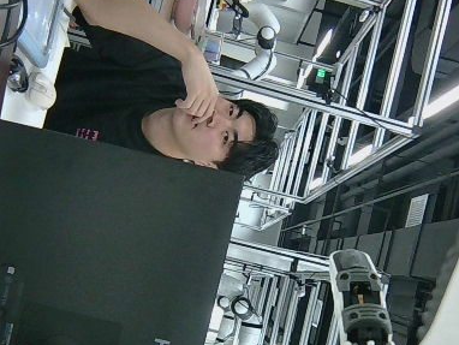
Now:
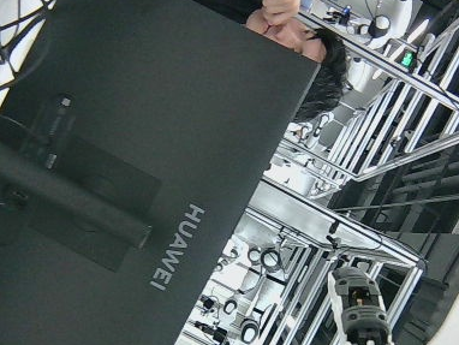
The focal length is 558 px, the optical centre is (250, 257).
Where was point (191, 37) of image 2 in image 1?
[116, 180]
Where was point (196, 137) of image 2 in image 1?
[144, 274]
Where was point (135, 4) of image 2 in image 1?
[54, 160]
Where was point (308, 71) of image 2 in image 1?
[234, 186]
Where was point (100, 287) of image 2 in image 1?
out of view
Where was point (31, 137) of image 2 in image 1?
out of view
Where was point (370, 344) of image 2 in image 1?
on the gripper
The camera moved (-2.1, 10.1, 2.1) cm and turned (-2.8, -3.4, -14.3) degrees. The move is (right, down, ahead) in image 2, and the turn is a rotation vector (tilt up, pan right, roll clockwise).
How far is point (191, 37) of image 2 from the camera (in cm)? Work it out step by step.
In image 1: (116, 180)
Lens distortion: small
Corrected for the turn = (116, 180) rotated by (2.8, 3.4, 14.3) degrees = (176, 127)
Disparity in y = 127 - 37 = 90 px
Pixels from centre = 127 - 257 = -130 px
Depth = (focal length * move down - pixels from centre * move ahead) / disparity = (558 * 10.1 - (-130) * 2.1) / 90 = (5635.8 - (-273)) / 90 = 5908.8 / 90 = 65.7 cm
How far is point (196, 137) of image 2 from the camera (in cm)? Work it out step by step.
In image 1: (144, 274)
Lens distortion: small
Corrected for the turn = (144, 274) rotated by (2.8, 3.4, 14.3) degrees = (180, 225)
Disparity in y = 225 - 137 = 88 px
Pixels from centre = 225 - 257 = -32 px
Depth = (focal length * move down - pixels from centre * move ahead) / disparity = (558 * 10.1 - (-32) * 2.1) / 88 = (5635.8 - (-67.2)) / 88 = 5703 / 88 = 64.8 cm
